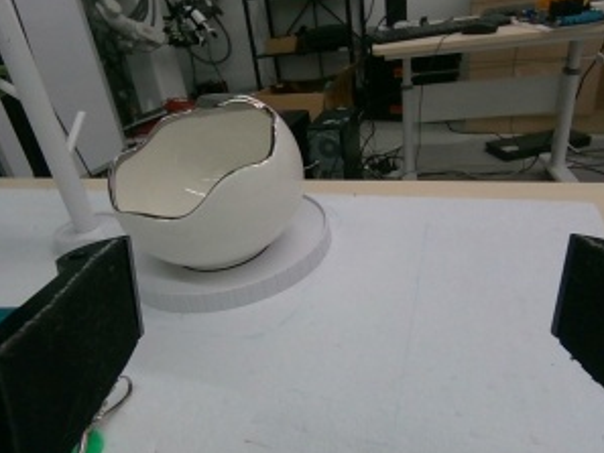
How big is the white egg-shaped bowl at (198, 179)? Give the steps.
True size ≈ 12.4 cm
Edges: (119, 218), (300, 158)
Size in the image = √((300 - 119)² + (218 - 158)²) = 191 px
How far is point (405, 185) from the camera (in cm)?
44.6
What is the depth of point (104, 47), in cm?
248.8
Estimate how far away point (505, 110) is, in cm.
178.0
